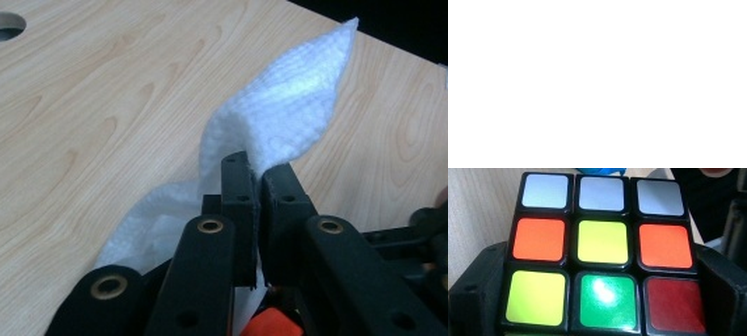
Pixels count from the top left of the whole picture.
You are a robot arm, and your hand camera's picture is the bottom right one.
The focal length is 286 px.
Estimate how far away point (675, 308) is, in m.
0.068
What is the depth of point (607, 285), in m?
0.070
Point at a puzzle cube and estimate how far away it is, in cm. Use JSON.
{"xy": [602, 258], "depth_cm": 7.3}
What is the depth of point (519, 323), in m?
0.065
